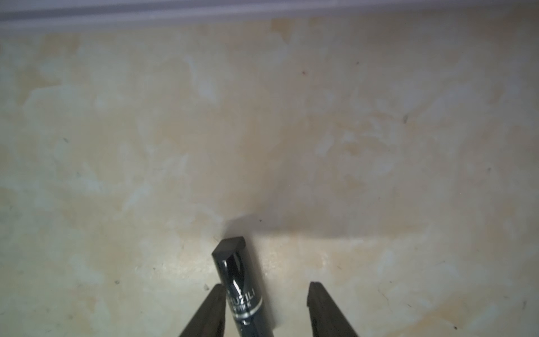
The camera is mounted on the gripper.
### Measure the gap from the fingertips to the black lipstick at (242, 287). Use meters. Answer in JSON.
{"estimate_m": 0.018}

